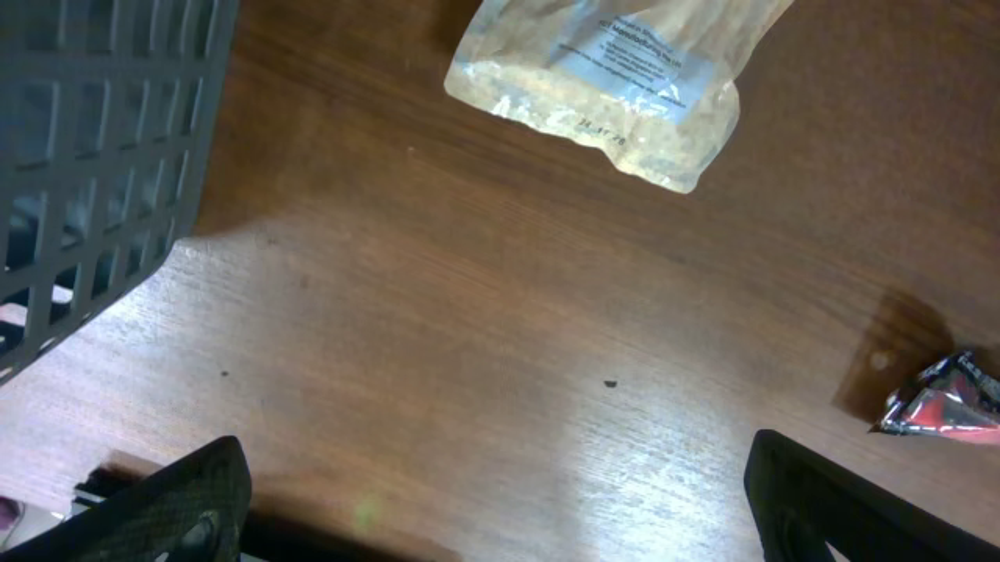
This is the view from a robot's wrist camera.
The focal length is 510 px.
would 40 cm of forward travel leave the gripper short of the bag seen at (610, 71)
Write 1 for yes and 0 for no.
0
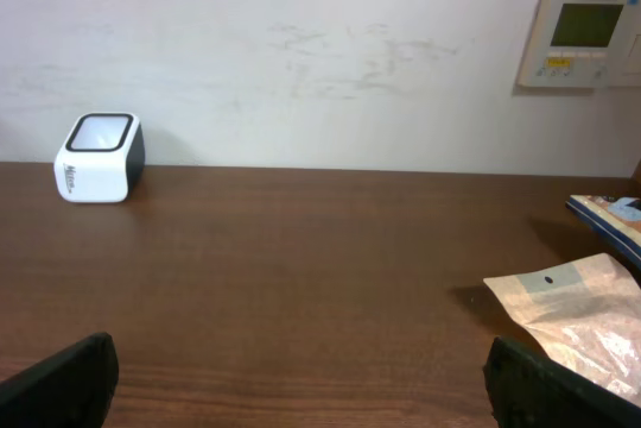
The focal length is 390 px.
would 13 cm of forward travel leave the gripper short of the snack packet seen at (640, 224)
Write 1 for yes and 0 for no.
1
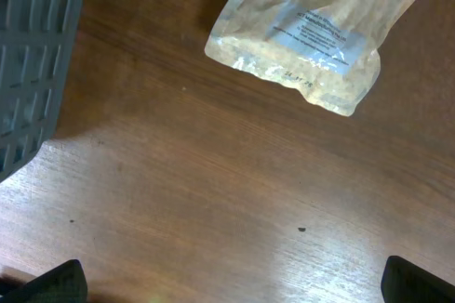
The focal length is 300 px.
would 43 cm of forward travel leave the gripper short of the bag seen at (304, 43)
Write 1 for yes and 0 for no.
0
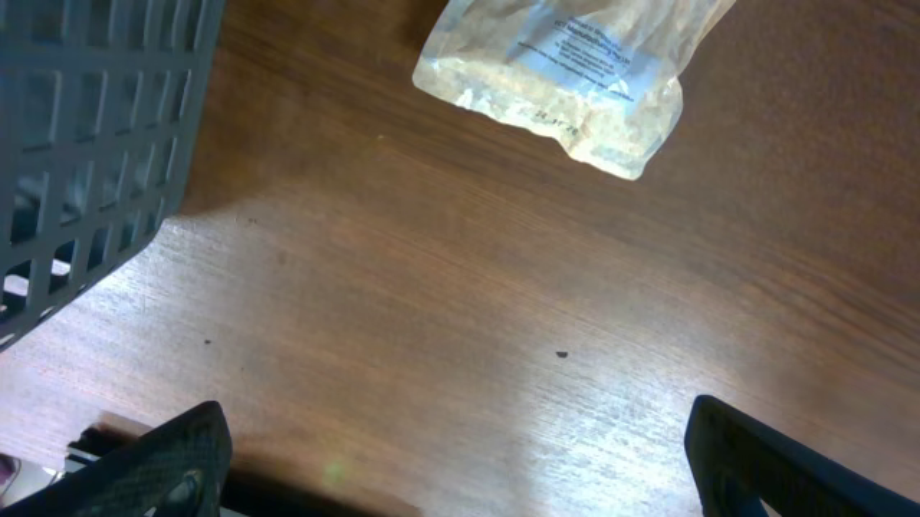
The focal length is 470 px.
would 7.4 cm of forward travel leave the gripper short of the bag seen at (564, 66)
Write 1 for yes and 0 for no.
1
